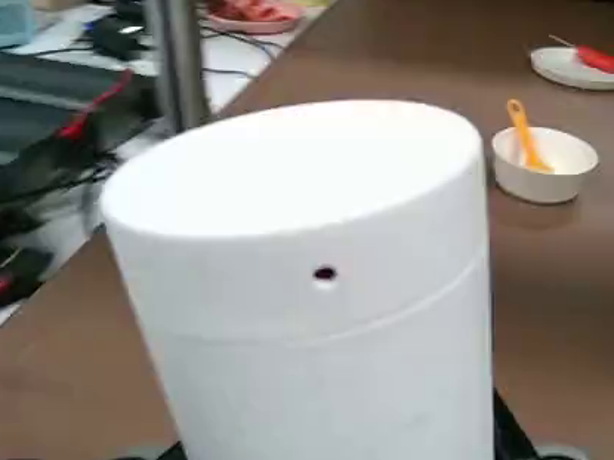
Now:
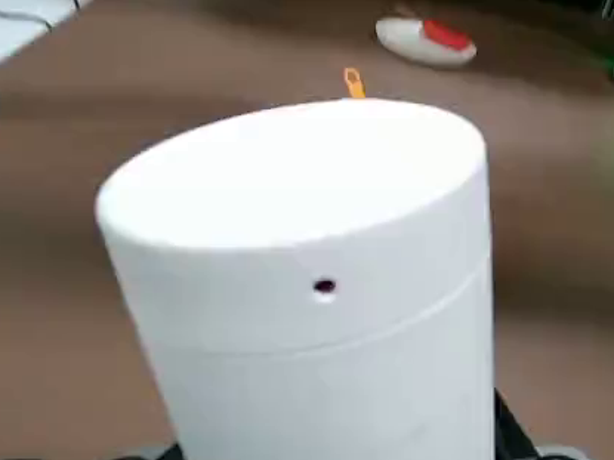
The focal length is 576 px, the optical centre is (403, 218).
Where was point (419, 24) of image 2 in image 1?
[574, 50]
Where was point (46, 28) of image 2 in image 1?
[249, 79]
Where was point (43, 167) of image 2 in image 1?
hidden
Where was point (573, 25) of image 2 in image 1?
out of view
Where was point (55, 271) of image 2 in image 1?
hidden
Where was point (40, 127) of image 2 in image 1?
hidden
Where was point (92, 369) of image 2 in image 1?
hidden
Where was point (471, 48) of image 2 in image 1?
out of view
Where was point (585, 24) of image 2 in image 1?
out of view
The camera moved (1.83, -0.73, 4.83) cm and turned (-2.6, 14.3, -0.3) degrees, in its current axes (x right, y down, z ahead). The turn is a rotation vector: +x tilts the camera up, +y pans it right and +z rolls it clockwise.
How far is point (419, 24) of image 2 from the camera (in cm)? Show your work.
Same point in image 1: (574, 50)
Lens distortion: small
With the camera's turn undone = (574, 50) rotated by (2.6, -14.3, 0.3) degrees = (428, 29)
Shift in x = 428 - 419 = 9 px, too small to triangulate
Depth ≈ 108.2 cm
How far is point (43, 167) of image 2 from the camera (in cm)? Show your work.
Same point in image 1: hidden, so can't triangulate
Depth ≈ 49.9 cm
